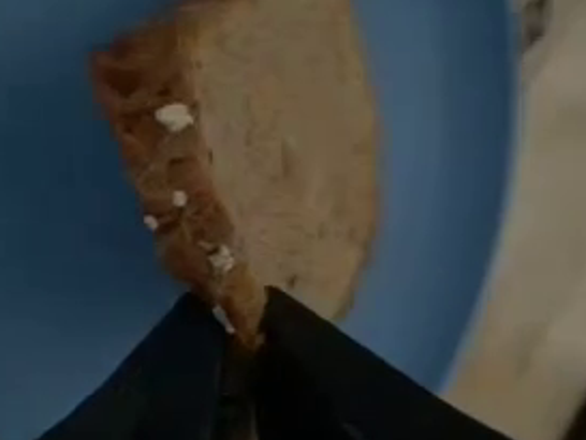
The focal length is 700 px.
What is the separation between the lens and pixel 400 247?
0.663ft

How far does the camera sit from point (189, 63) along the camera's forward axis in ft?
0.28

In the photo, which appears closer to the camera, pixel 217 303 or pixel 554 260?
pixel 217 303

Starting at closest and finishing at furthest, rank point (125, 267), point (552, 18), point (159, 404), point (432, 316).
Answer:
point (159, 404), point (125, 267), point (432, 316), point (552, 18)

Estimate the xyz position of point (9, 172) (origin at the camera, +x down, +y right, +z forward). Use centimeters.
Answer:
(-0.9, -5.3, 12.5)

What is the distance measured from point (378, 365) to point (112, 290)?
80mm

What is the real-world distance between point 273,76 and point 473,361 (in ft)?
0.60

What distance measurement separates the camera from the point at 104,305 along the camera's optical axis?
14.4cm

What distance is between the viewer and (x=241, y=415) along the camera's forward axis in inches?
3.77

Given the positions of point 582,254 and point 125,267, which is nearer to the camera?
point 125,267

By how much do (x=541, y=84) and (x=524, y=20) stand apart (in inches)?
1.23

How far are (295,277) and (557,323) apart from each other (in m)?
0.22

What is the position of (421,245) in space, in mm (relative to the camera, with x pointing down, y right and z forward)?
(7, 35, 202)

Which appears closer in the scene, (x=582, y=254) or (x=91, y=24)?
(x=91, y=24)

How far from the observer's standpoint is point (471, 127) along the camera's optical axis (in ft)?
0.64

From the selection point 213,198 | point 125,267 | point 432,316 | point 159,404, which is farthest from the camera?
point 432,316

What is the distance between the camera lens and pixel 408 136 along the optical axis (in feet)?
0.65

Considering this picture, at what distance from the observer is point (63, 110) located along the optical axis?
5.13 inches

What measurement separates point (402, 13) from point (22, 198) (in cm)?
10.9

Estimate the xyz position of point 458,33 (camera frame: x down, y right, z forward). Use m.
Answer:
(-0.048, 0.042, 0.188)

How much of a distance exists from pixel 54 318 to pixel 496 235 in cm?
12.0

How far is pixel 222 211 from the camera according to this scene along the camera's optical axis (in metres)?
0.09

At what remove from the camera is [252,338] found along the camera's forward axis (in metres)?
0.09
